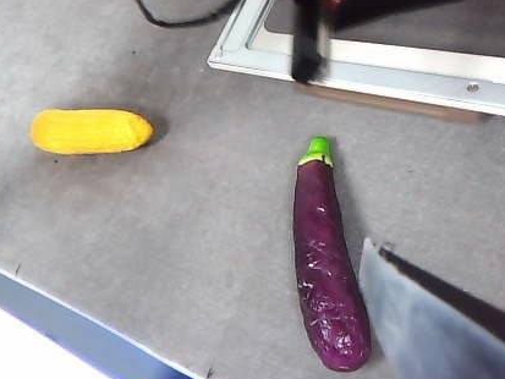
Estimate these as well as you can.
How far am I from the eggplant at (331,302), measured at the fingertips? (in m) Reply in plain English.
About 0.251 meters.
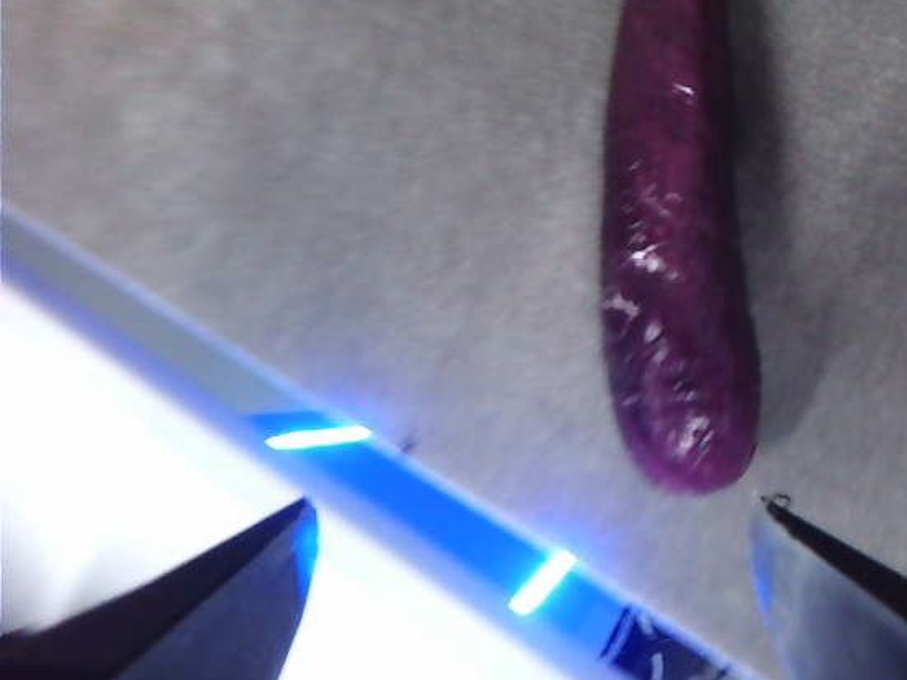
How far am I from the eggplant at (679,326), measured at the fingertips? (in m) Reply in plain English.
About 0.079 meters.
